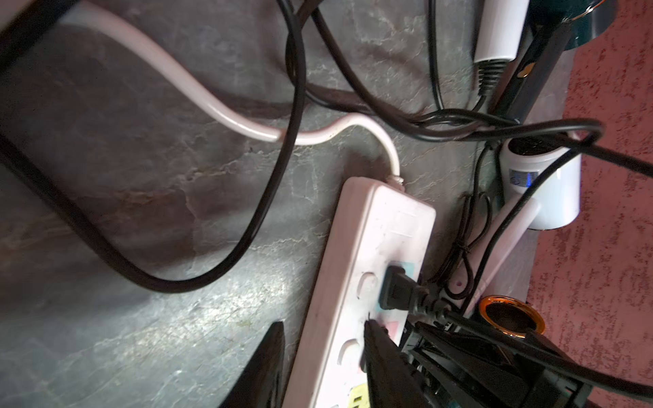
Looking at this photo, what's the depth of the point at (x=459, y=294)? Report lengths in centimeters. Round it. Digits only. 23
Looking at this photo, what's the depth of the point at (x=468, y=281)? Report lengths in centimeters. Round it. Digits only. 24
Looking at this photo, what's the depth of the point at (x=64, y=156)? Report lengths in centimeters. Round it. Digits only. 8
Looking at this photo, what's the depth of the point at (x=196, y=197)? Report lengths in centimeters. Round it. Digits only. 11
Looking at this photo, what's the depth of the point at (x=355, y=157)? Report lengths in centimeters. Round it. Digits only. 16
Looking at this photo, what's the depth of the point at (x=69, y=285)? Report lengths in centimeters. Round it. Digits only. 9
